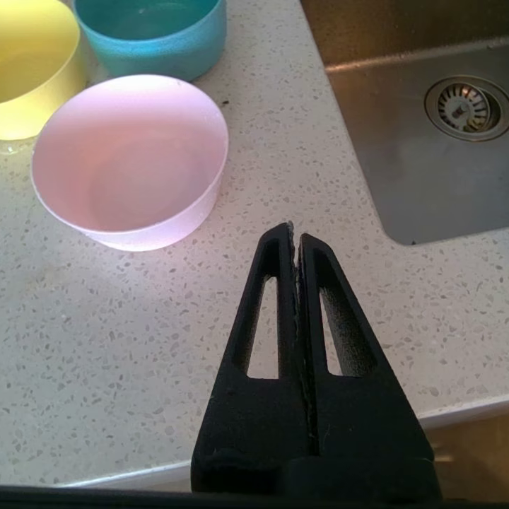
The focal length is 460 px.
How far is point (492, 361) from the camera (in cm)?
25.2
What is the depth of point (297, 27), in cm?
36.8
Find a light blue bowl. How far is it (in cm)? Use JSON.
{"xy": [162, 22], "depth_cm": 37.2}
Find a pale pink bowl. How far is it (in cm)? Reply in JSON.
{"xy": [133, 140], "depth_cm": 31.7}
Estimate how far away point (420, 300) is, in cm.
26.9
